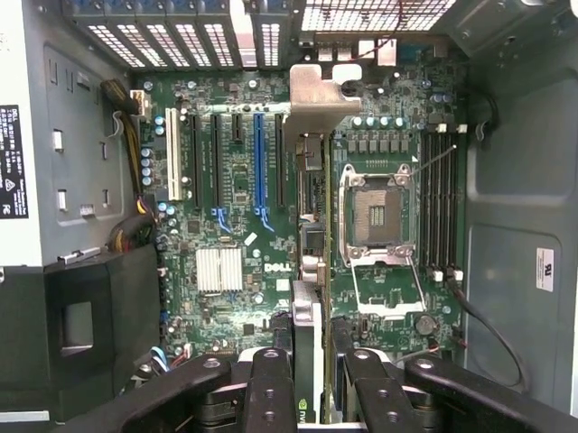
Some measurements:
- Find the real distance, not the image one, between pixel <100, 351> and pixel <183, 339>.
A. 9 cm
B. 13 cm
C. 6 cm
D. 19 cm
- B.
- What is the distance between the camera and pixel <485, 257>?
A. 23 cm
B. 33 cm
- B.
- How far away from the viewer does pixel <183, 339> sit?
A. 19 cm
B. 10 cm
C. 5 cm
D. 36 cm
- D.
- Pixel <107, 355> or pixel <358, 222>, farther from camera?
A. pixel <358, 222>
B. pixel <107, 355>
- A.
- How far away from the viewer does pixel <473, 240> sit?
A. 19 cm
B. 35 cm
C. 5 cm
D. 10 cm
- B.
